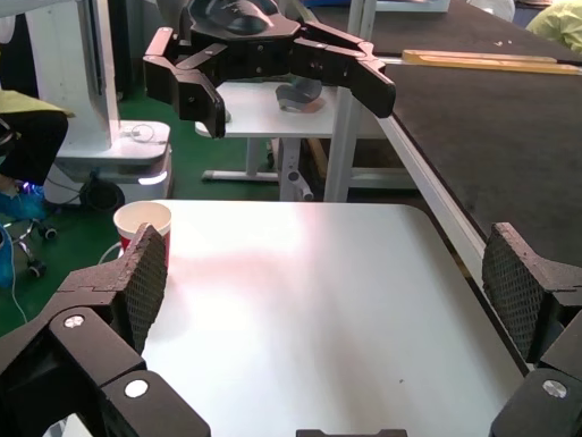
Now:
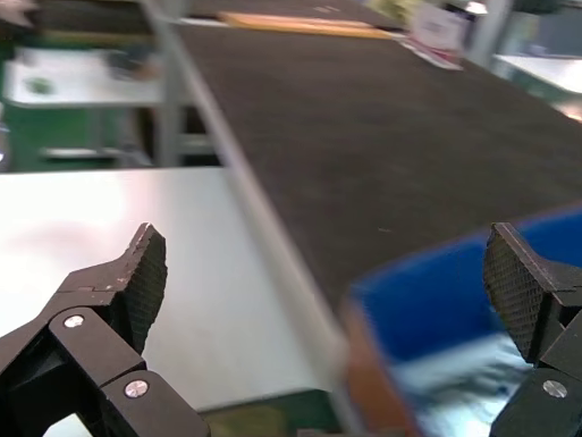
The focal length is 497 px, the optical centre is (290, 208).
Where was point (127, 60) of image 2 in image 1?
[298, 93]
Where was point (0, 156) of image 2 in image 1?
[166, 174]
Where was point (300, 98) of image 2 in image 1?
[501, 141]
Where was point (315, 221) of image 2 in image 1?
hidden
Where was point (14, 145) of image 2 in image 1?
[175, 165]
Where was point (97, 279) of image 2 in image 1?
on the gripper
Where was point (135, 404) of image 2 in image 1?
on the gripper
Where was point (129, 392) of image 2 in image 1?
on the gripper
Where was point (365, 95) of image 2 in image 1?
[572, 139]
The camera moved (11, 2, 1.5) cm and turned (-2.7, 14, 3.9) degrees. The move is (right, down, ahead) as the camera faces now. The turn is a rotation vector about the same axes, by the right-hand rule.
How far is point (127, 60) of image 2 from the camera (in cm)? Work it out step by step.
Same point in image 1: (298, 93)
Lens distortion: small
Without the rotation = (298, 93) rotated by (2.7, -14, -3.9) degrees = (165, 68)
Disparity in x = 165 - 127 = 38 px
Pixels from centre = 165 - 290 = -125 px
Depth = (focal length * move right - pixels from centre * move ahead) / disparity = (497 * 11 - (-125) * 1.5) / 38 = (5467 - (-187.5)) / 38 = 5654.5 / 38 = 148.8 cm
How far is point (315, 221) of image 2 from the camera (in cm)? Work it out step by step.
Same point in image 1: hidden, so can't triangulate
Depth by eye ≈ 51.4 cm
